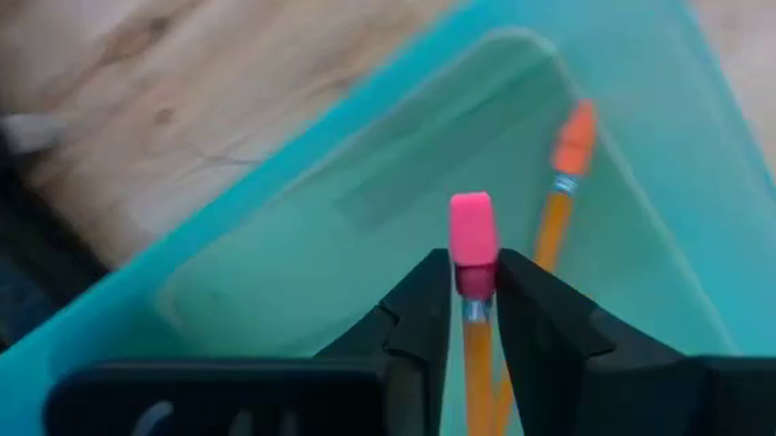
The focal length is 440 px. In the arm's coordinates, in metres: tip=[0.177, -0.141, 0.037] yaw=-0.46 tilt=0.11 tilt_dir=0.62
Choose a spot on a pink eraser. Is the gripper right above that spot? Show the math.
Pink eraser: at (473, 244)
Where the gripper would land: (480, 271)
Gap right in the image ≈ -0.002 m
Gap up in the image ≈ 0.009 m
Image right, in the arm's axes = (cos(yaw), sin(yaw)) = (cos(-0.46), sin(-0.46)) = (0.896, -0.444)
Image up, in the arm's axes = (-sin(yaw), cos(yaw)) = (0.444, 0.896)
Move = gap right × image right + gap up × image up = -0.002 × (0.896, -0.444) + 0.009 × (0.444, 0.896) = (0.002, 0.009) m
New position = tip + move = (0.177, -0.141) + (0.002, 0.009) = (0.179, -0.132) m
Distance to move = √(0.002² + 0.009²) = 0.009 m
Lined up (within 0.02 m)? 0.009 < 0.02, so yes
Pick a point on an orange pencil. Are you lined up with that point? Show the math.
Orange pencil: at (574, 149)
Where the gripper would land: (480, 271)
Gap right in the image ≈ 0.040 m
Gap up in the image ≈ 0.022 m
Image right, in the arm's axes = (cos(yaw), sin(yaw)) = (cos(-0.46), sin(-0.46)) = (0.896, -0.444)
Image up, in the arm's axes = (-sin(yaw), cos(yaw)) = (0.444, 0.896)
Move = gap right × image right + gap up × image up = 0.040 × (0.896, -0.444) + 0.022 × (0.444, 0.896) = (0.046, 0.002) m
New position = tip + move = (0.177, -0.141) + (0.046, 0.002) = (0.223, -0.139) m
Distance to move = √(0.046² + 0.002²) = 0.046 m
Lined up (within 0.02 m)? 0.046 ≥ 0.02, so no
